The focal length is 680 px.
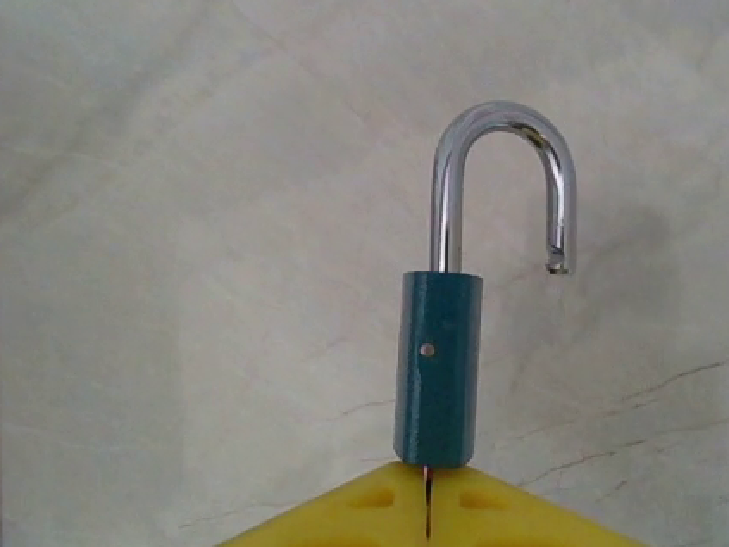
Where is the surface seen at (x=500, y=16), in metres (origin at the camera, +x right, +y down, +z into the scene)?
(0.031, -0.058, 0.150)

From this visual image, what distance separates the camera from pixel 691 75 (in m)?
0.14

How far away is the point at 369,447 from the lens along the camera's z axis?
0.16 metres

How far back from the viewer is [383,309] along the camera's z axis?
6.31 inches

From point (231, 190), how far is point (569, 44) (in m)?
0.09

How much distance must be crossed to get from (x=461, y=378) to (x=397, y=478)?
0.049 ft

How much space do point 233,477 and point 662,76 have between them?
5.46 inches

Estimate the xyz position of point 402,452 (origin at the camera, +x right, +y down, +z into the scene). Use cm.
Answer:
(0.5, 2.3, 8.6)

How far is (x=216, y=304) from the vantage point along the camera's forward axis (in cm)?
17.5

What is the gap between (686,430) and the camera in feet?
0.46

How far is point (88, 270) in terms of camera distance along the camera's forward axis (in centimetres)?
18.7

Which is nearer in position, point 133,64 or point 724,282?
point 724,282

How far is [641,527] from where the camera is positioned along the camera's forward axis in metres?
0.14

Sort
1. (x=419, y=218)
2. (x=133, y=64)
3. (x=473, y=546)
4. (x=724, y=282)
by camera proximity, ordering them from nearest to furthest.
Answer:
(x=473, y=546)
(x=724, y=282)
(x=419, y=218)
(x=133, y=64)

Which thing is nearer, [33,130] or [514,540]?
[514,540]

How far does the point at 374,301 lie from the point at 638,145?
0.07m

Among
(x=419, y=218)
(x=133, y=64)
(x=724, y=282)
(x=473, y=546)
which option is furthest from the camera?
(x=133, y=64)

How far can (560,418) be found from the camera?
0.15 metres

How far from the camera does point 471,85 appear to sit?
0.500 ft

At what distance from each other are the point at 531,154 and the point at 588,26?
0.03 m

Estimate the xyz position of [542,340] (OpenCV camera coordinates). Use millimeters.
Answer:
(40, 15, 149)

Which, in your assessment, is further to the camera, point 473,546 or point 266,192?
point 266,192

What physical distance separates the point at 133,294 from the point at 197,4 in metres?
0.08
